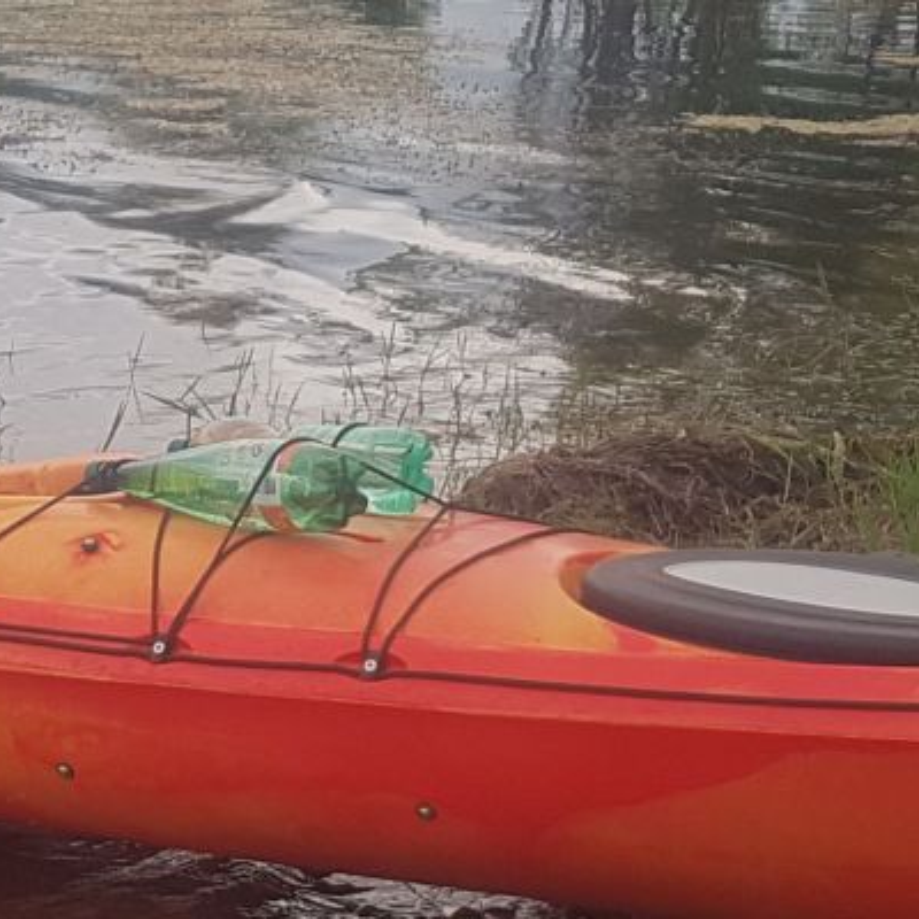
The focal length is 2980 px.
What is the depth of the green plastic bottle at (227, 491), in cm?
359.0
